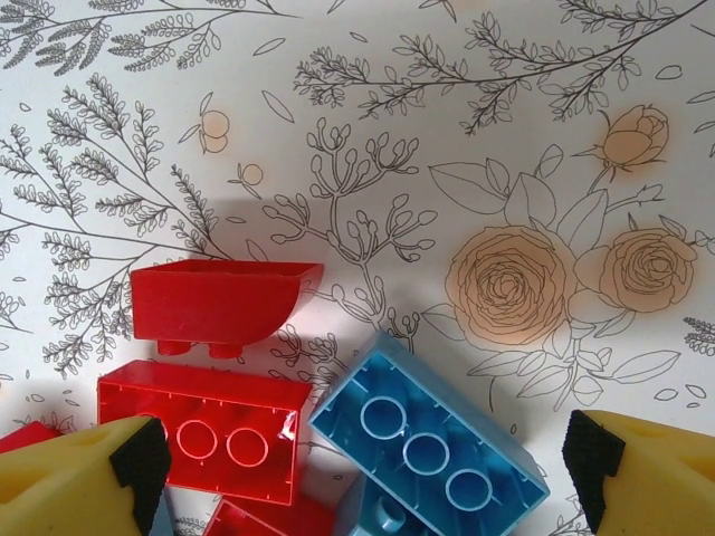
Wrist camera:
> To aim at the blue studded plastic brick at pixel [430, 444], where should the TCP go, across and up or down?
2.0 centimetres right, then 2.9 centimetres down.
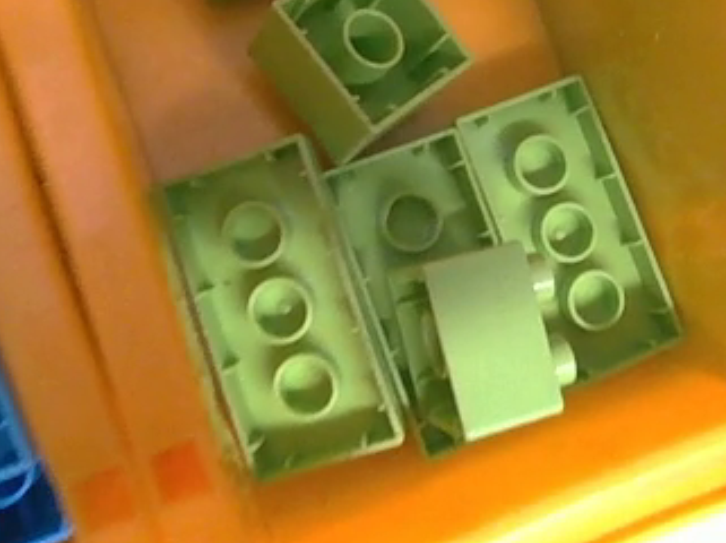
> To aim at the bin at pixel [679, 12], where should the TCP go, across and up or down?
5.1 centimetres right, then 3.5 centimetres up.
